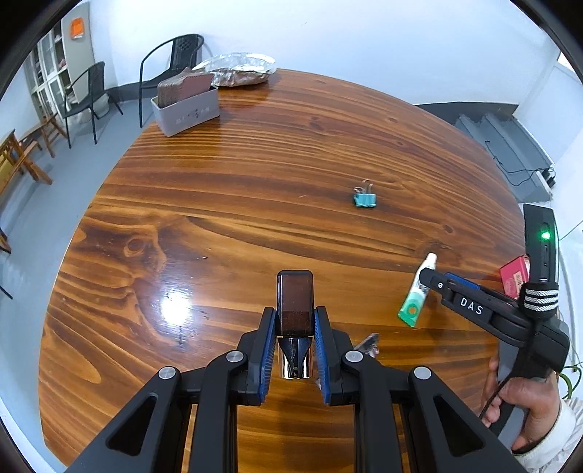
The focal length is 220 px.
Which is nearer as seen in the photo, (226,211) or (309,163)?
(226,211)

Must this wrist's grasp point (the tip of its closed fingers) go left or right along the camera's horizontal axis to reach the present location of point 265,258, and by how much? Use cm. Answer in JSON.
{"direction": "left", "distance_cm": 3.0}

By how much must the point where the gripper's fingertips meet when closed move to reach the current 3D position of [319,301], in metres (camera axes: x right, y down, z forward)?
(0.023, 0.008, 0.080)

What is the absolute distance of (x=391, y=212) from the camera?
27.8 centimetres

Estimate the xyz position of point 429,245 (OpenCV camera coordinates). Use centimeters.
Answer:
(18.0, -1.5, 26.4)

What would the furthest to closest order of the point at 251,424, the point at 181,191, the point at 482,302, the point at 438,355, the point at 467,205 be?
the point at 467,205 → the point at 181,191 → the point at 438,355 → the point at 251,424 → the point at 482,302

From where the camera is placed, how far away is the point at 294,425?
6.14 inches

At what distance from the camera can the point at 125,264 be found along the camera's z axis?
196 millimetres

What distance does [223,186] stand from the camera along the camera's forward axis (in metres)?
0.26

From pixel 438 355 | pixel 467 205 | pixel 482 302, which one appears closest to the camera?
pixel 482 302

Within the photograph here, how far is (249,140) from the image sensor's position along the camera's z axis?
0.30 m

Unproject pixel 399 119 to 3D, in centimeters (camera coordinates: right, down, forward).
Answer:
(25.6, -33.4, 43.2)

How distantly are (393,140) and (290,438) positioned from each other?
1.597ft

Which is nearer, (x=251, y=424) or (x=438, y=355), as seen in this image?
(x=251, y=424)

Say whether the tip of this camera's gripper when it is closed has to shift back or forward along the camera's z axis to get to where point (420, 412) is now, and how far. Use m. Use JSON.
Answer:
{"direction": "back", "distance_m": 0.086}

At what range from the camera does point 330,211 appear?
10.29 inches

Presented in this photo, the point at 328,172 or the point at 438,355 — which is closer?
the point at 438,355

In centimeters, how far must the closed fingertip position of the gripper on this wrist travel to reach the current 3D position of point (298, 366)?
3.3

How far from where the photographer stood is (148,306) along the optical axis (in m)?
0.18

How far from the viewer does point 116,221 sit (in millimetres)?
216

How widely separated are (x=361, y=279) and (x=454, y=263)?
0.518 ft

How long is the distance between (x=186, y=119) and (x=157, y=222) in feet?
0.65

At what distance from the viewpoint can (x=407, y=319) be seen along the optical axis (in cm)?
20.9

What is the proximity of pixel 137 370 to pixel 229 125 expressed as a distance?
0.37 meters

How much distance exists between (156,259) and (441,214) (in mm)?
393

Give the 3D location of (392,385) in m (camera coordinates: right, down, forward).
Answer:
(0.033, 0.044, 0.063)

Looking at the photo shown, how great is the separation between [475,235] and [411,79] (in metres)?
1.69
